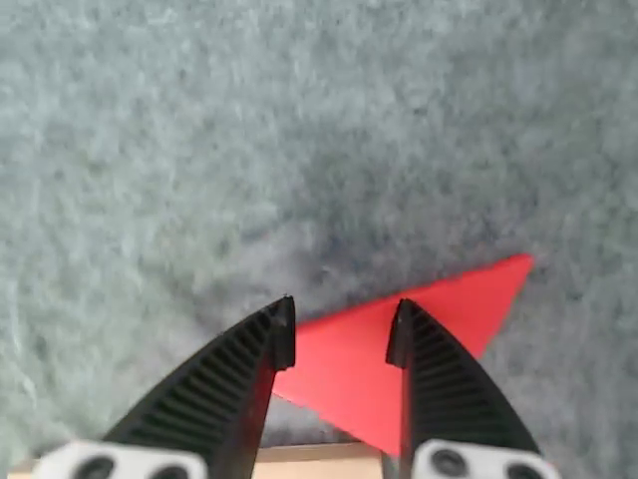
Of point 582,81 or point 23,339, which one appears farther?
point 23,339

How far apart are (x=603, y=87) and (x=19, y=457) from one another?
22.3cm

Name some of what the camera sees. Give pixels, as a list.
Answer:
- red triangle (353, 361)

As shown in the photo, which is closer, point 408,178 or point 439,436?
point 439,436

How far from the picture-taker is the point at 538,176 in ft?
0.407

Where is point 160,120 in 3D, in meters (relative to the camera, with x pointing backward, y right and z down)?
(-0.135, -0.045, -0.034)

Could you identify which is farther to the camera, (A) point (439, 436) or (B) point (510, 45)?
(B) point (510, 45)

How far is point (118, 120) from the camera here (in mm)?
137

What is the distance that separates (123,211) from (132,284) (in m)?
0.024

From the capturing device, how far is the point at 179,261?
14.2cm

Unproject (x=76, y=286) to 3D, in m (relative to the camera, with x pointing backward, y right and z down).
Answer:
(-0.148, -0.077, 0.017)

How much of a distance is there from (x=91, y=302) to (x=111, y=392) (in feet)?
0.104

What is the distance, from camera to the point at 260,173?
13.4cm

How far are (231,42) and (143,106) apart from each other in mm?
33

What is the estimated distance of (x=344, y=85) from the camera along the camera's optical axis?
0.414ft

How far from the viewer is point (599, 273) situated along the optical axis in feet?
0.414

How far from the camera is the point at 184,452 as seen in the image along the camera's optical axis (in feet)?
0.254

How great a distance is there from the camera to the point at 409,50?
0.122 metres
